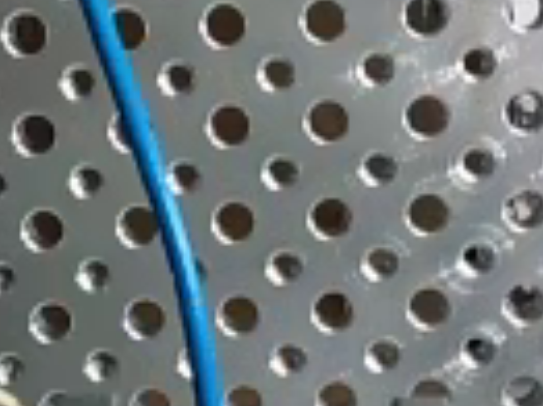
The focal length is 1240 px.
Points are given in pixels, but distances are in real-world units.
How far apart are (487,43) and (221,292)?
7.4 cm

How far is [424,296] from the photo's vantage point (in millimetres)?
266

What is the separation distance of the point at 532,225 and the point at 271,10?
70 millimetres

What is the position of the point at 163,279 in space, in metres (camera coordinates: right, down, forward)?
(-0.023, 0.016, 0.262)

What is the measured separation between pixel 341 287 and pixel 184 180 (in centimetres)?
4.0

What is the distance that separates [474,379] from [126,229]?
8.1 centimetres

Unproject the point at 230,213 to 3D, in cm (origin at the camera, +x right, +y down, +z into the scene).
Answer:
(-0.9, 0.2, 26.4)

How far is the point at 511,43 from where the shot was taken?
0.829 ft

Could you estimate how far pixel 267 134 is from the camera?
10.08 inches

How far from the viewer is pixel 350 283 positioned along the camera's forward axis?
0.261 meters

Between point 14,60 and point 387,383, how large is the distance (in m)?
0.103

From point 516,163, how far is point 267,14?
0.059 m

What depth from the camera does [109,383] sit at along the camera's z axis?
26.5 cm

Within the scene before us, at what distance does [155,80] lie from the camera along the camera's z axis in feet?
0.834

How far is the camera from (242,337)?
0.864 ft

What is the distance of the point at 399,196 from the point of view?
0.846 feet

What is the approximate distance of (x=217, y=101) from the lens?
25.5 cm

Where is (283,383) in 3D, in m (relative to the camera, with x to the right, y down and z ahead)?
(0.003, 0.039, 0.265)
